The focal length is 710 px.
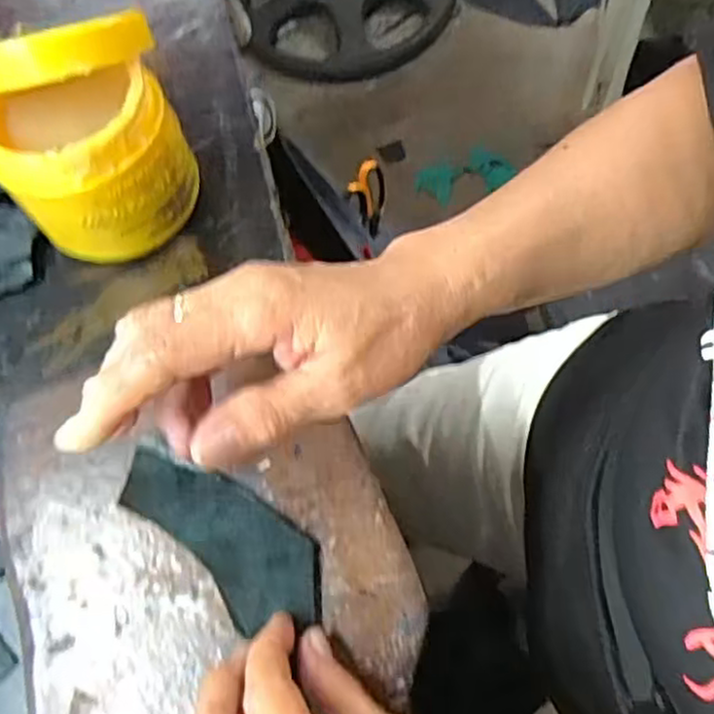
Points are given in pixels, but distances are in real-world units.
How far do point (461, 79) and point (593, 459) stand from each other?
1.247m

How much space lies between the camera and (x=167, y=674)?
1.016ft

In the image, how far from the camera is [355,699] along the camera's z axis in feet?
0.889

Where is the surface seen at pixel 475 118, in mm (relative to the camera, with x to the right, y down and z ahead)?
(242, -480, 1437)

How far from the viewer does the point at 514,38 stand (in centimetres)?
145.3

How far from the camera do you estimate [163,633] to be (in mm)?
318

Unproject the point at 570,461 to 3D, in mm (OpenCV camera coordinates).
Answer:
(127, 62, 406)

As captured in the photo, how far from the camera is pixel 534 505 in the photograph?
45.0 cm

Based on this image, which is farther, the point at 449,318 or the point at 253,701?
the point at 449,318

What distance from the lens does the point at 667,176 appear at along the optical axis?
329 millimetres

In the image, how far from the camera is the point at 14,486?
368mm

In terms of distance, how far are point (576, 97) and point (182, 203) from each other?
1211 millimetres

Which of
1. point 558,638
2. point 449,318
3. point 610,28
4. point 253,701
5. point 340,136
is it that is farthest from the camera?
point 340,136

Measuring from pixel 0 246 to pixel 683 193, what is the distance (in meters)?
0.375

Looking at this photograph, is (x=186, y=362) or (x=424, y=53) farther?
(x=424, y=53)

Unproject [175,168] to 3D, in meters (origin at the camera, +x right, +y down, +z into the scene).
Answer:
(-0.097, -0.102, 0.403)

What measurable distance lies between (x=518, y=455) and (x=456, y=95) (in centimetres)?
112.8

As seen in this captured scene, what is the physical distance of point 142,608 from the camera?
32.4cm

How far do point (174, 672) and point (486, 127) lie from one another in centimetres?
133.2

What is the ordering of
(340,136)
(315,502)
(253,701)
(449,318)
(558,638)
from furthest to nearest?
(340,136), (558,638), (315,502), (449,318), (253,701)

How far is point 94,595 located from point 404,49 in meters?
1.391

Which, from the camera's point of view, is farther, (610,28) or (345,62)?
(345,62)

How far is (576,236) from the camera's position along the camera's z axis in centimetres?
32.0
